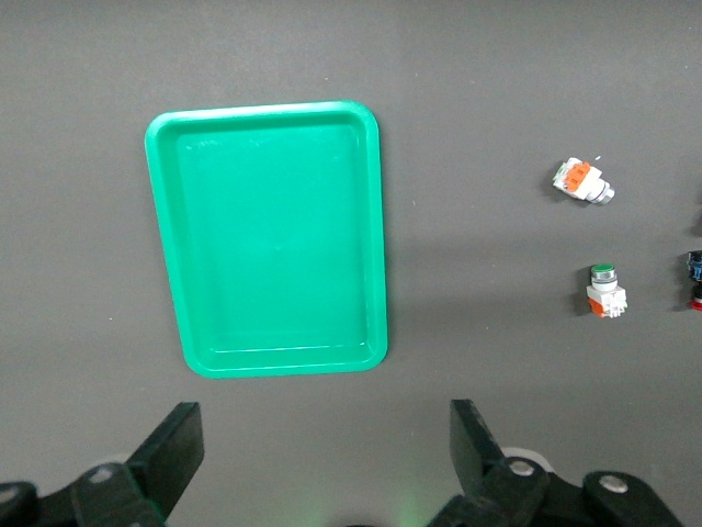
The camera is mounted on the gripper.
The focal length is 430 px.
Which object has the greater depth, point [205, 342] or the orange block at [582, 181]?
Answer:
point [205, 342]
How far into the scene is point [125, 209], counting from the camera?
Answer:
52.2 cm
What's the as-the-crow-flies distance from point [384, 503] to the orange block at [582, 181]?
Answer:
53.6 cm
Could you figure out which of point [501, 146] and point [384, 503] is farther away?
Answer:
point [384, 503]
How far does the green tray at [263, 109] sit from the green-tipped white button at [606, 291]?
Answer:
46.6 cm
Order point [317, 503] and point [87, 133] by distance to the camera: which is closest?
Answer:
point [87, 133]
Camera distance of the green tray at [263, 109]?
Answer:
47.4 cm
